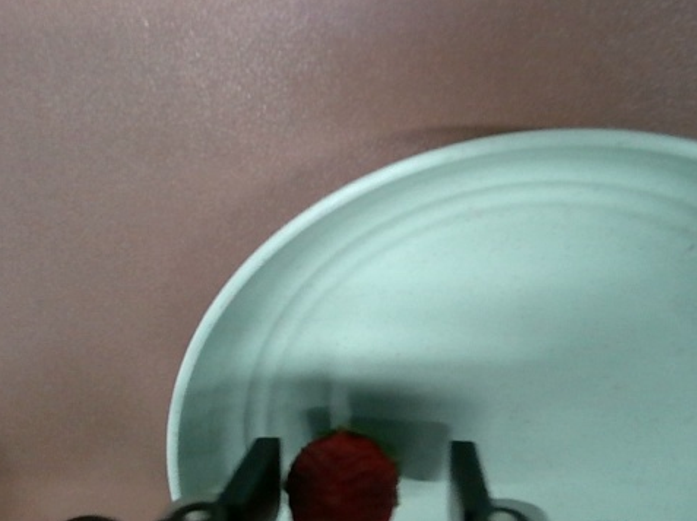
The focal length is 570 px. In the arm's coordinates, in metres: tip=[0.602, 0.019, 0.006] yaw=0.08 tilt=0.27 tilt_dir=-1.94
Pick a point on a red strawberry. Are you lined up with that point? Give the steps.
Red strawberry: pixel (341, 486)
Where the gripper would land: (363, 491)
Gap right in the picture ~ -0.002 m
Gap up in the picture ~ 0.016 m
Picture right, in the arm's axes = (cos(yaw), sin(yaw)) = (cos(0.08), sin(0.08)) = (0.997, 0.080)
Picture up, in the arm's axes = (-sin(yaw), cos(yaw)) = (-0.080, 0.997)
Move = gap right * picture right + gap up * picture up = -0.002 * (0.997, 0.080) + 0.016 * (-0.080, 0.997) = (-0.003, 0.016) m
Goal = tip + move = (0.602, 0.019) + (-0.003, 0.016) = (0.599, 0.035) m
Length of the move = sqrt((-0.003)**2 + 0.016**2) = 0.016 m
Lined up (within 0.02 m)? 0.016 < 0.02, so yes
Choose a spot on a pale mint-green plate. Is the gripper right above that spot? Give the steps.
Pale mint-green plate: pixel (617, 308)
Where the gripper would land: (363, 491)
Gap right in the picture ~ 0.068 m
Gap up in the picture ~ 0.057 m
Picture right, in the arm's axes = (cos(yaw), sin(yaw)) = (cos(0.08), sin(0.08)) = (0.997, 0.080)
Picture up, in the arm's axes = (-sin(yaw), cos(yaw)) = (-0.080, 0.997)
Move = gap right * picture right + gap up * picture up = 0.068 * (0.997, 0.080) + 0.057 * (-0.080, 0.997) = (0.063, 0.062) m
Goal = tip + move = (0.602, 0.019) + (0.063, 0.062) = (0.665, 0.081) m
Length of the move = sqrt(0.063**2 + 0.062**2) = 0.088 m
Lined up (within 0.02 m)? 0.088 >= 0.02, so no
